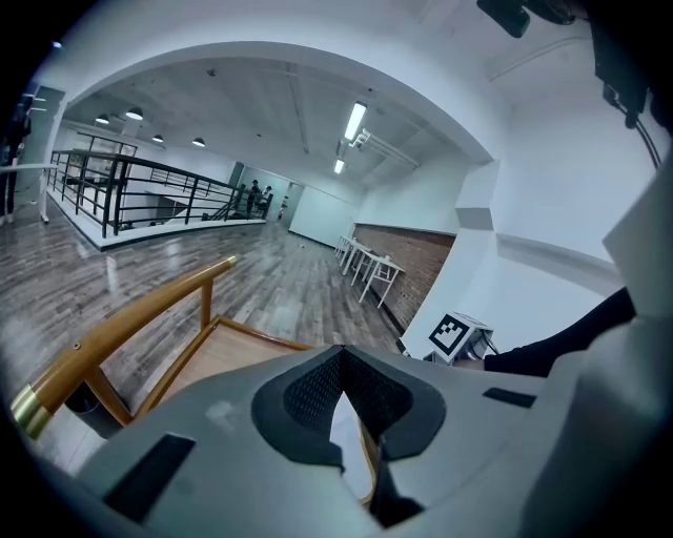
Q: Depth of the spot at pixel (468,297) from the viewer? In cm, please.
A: 114.9 cm
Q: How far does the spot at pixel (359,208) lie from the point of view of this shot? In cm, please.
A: 559.5 cm
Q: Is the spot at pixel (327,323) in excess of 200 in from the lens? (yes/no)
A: no
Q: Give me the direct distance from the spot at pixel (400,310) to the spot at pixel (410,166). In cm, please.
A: 284.6 cm
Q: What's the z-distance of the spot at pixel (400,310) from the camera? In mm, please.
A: 2189 mm
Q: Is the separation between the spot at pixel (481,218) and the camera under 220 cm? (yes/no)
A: yes
